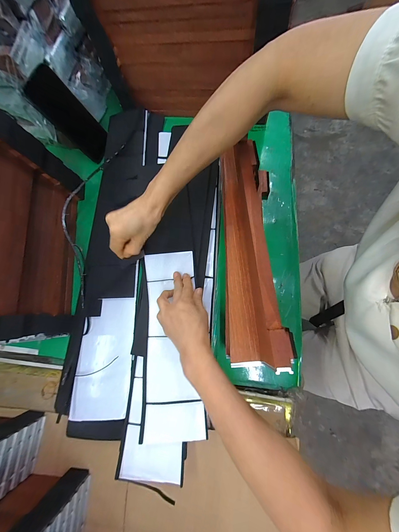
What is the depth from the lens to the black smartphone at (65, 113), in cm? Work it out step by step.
Edge pixels: (31, 75), (103, 155)
Actual span across the view ≈ 22.8 cm
Apparent span = √((103 − 31)² + (155 − 75)²) = 108 px
Focal length ≈ 200 px
Distance = focal length × actual span / apparent span = 200 × 22.8 / 108 = 42.2 cm
